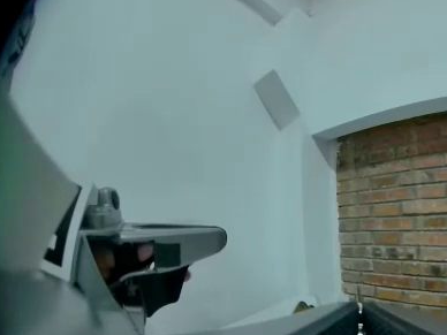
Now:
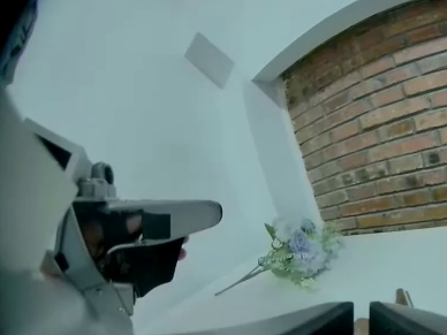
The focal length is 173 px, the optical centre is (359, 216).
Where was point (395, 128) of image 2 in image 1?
[432, 221]
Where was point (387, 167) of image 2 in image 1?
[417, 252]
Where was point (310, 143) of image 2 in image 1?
[349, 209]
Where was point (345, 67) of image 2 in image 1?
[399, 152]
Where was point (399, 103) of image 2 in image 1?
[440, 199]
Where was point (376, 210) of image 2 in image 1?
[396, 286]
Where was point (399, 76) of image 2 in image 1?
[445, 176]
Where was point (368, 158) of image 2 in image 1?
[401, 239]
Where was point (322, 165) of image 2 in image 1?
[356, 231]
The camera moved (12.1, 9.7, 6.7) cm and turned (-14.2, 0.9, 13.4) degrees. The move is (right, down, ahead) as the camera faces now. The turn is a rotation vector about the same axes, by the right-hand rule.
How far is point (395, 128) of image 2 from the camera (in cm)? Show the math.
In image 1: (432, 221)
Lens distortion: too large to triangulate
Depth ≈ 52.6 cm
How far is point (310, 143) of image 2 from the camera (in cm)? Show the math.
In image 1: (349, 209)
Lens distortion: too large to triangulate
Depth ≈ 67.7 cm
